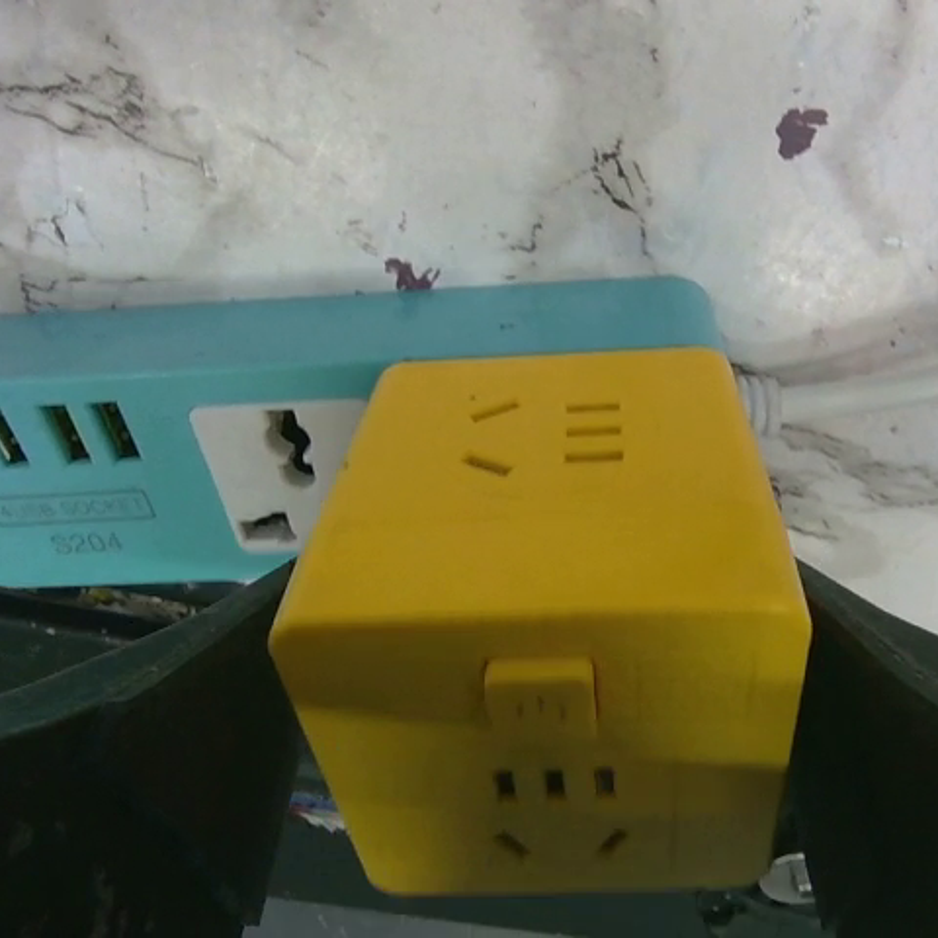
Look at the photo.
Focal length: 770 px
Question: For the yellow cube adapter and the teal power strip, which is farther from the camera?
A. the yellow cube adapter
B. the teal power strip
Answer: B

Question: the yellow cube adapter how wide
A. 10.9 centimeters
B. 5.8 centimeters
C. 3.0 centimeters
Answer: B

